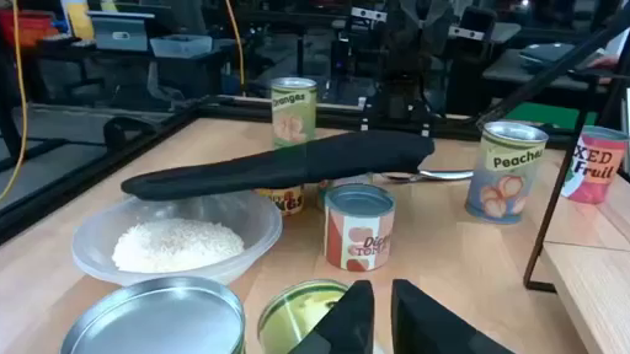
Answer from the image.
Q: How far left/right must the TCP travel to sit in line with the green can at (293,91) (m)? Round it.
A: 0.07m left
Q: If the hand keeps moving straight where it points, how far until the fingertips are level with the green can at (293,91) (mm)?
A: 411mm
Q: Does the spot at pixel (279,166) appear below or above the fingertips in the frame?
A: above
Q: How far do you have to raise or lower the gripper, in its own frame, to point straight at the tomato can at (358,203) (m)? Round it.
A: 0.05m down
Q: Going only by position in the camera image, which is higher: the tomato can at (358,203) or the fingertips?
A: the tomato can at (358,203)
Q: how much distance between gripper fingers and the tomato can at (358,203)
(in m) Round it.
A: 0.24m
